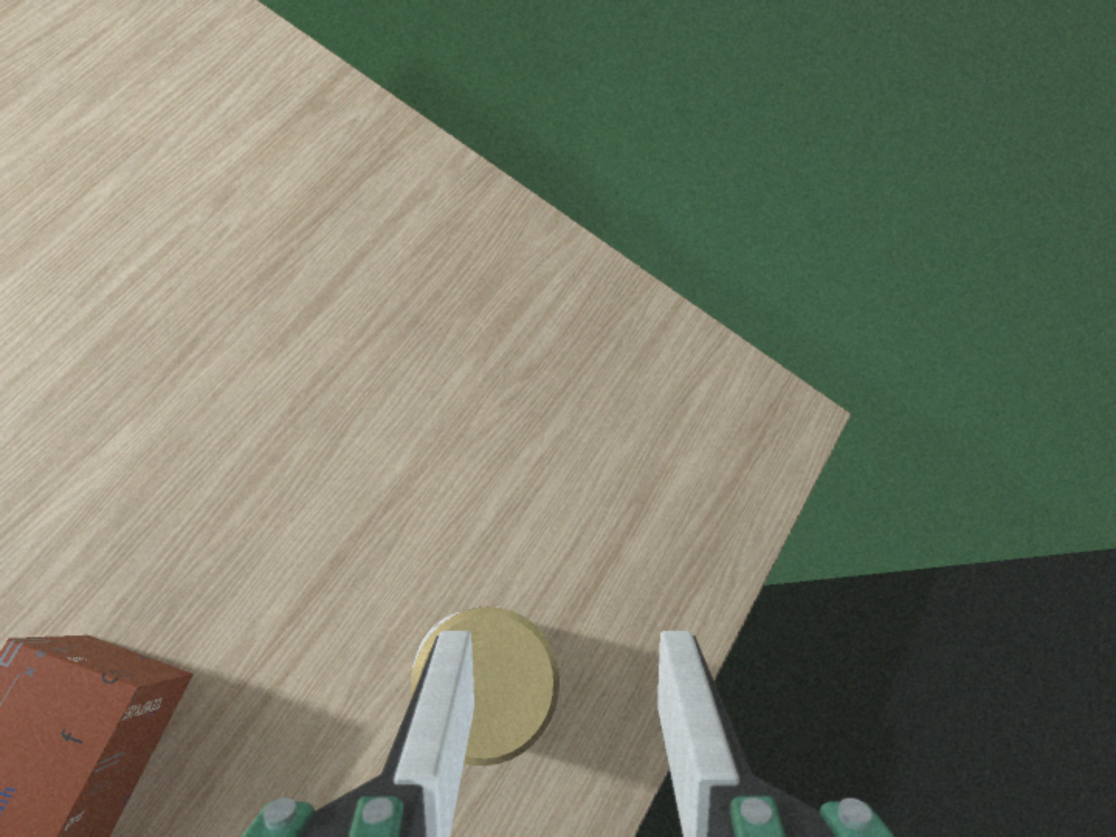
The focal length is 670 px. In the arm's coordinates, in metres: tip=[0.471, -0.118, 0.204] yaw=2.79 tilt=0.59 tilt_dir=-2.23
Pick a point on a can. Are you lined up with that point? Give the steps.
Can: at (502, 681)
Where the gripper would land: (488, 643)
Gap right in the picture ≈ 0.007 m
Gap up in the picture ≈ -0.017 m
Picture right, in the arm's axes = (cos(yaw), sin(yaw)) = (cos(2.79), sin(2.79)) = (-0.939, 0.344)
Picture up, in the arm's axes = (-sin(yaw), cos(yaw)) = (-0.344, -0.939)
Move = gap right * picture right + gap up * picture up = 0.007 * (-0.939, 0.344) + (-0.017) * (-0.344, -0.939) = (-0.001, 0.018) m
Goal = tip + move = (0.471, -0.118) + (-0.001, 0.018) = (0.470, -0.100) m
Length of the move = sqrt((-0.001)^2 + 0.018^2) = 0.018 m
Lined up (within 0.02 m)? 0.018 < 0.02, so yes
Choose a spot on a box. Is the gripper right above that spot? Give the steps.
Box: at (76, 732)
Where the gripper would land: (488, 643)
Gap right in the picture ≈ -0.189 m
Gap up in the picture ≈ -0.039 m
Picture right, in the arm's axes = (cos(yaw), sin(yaw)) = (cos(2.79), sin(2.79)) = (-0.939, 0.344)
Picture up, in the arm's axes = (-sin(yaw), cos(yaw)) = (-0.344, -0.939)
Move = gap right * picture right + gap up * picture up = -0.189 * (-0.939, 0.344) + (-0.039) * (-0.344, -0.939) = (0.191, -0.028) m
Goal = tip + move = (0.471, -0.118) + (0.191, -0.028) = (0.662, -0.146) m
Length of the move = sqrt(0.191^2 + (-0.028)^2) = 0.193 m
Lined up (within 0.02 m)? 0.193 >= 0.02, so no
